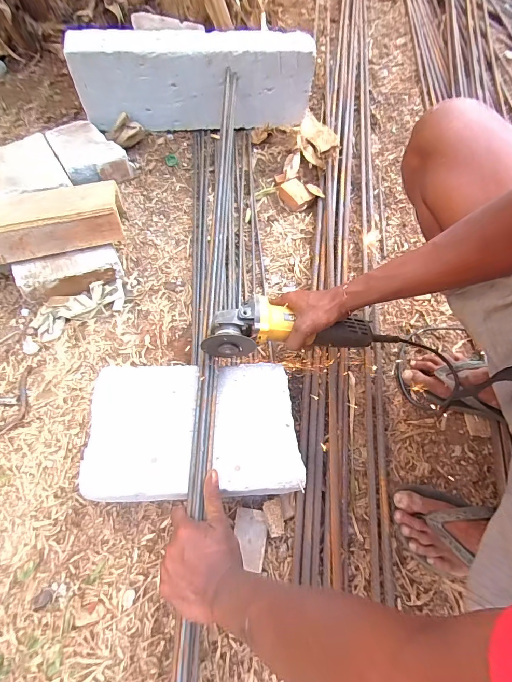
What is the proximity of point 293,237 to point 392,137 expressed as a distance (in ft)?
1.807

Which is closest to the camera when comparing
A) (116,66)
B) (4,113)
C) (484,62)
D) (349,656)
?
(349,656)

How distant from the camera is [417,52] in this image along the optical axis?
1.345m

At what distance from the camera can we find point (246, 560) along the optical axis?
1.732 ft

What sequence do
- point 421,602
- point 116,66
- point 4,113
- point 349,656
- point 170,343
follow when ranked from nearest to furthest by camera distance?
point 349,656 < point 421,602 < point 170,343 < point 116,66 < point 4,113

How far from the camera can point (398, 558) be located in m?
0.538

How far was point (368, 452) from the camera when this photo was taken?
2.021ft

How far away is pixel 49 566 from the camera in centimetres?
53.8

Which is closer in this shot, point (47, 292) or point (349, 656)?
point (349, 656)

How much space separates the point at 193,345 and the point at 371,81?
3.882 feet

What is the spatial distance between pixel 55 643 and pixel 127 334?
1.640 ft

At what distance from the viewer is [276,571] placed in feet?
1.729

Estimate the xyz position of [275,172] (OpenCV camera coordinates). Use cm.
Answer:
(5.4, -47.8, 98.2)

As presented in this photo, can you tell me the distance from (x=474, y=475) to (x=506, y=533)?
32.0 cm

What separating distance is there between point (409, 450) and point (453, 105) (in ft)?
1.760

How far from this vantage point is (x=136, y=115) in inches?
38.07

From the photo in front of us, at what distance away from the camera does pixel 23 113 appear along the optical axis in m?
1.108

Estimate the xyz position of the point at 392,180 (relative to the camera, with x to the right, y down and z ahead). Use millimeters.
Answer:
(384, -451, 969)

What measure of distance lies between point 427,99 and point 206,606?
60.19 inches

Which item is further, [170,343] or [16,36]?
[16,36]

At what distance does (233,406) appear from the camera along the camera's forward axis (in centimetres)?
55.7

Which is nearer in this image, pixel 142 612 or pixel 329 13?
pixel 142 612

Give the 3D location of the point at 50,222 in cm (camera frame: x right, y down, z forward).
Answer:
(-40.8, -23.6, 69.2)
